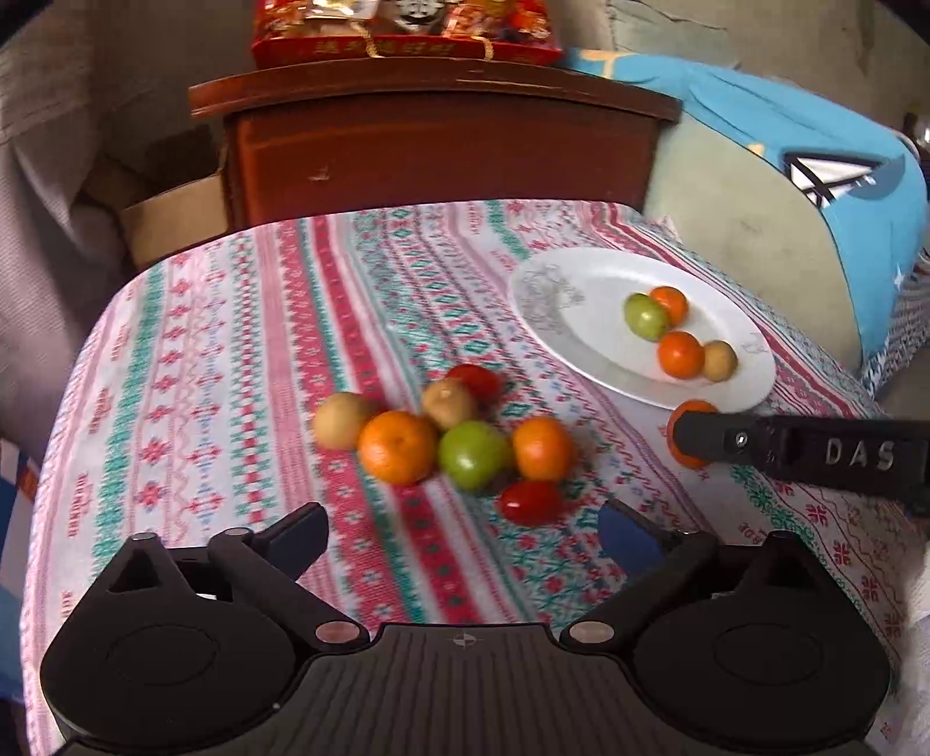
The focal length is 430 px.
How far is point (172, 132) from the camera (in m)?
0.476
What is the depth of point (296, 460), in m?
0.192
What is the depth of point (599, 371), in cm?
23.2
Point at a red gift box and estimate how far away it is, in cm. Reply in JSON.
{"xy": [406, 42], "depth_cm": 39.4}
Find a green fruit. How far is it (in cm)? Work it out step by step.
Position in the image: (474, 454)
Opposite edges: (453, 427), (502, 487)
Apparent size = √((502 - 453)² + (487 - 427)²) = 77 px
Real size ≈ 3.3 cm
Distance = focal length · real size / apparent size = 430 · 3.3 / 77 = 18.4 cm
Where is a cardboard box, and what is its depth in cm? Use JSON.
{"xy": [174, 214], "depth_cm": 35.7}
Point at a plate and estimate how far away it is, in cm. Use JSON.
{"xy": [581, 348], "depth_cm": 25.3}
